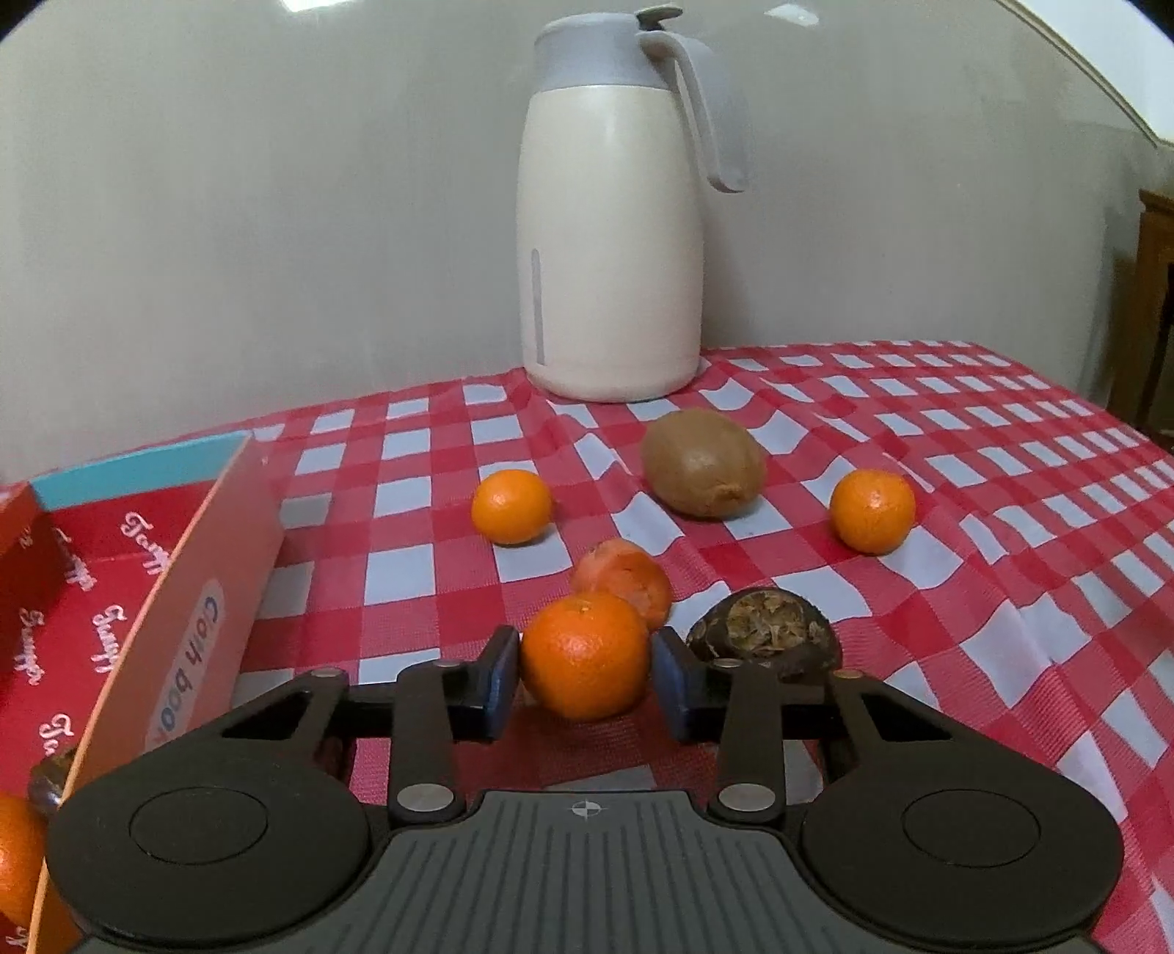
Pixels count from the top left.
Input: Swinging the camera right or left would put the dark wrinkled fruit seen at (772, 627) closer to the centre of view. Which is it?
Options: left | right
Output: right
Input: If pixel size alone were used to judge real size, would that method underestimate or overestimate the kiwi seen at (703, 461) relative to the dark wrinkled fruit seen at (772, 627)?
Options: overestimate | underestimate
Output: underestimate
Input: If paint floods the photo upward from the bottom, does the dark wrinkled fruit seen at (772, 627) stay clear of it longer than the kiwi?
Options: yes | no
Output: no
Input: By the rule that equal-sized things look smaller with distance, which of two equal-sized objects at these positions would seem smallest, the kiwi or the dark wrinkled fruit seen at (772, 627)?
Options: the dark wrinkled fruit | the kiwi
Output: the kiwi
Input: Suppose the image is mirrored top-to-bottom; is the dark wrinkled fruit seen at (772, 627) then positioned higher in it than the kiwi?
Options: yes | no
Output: yes
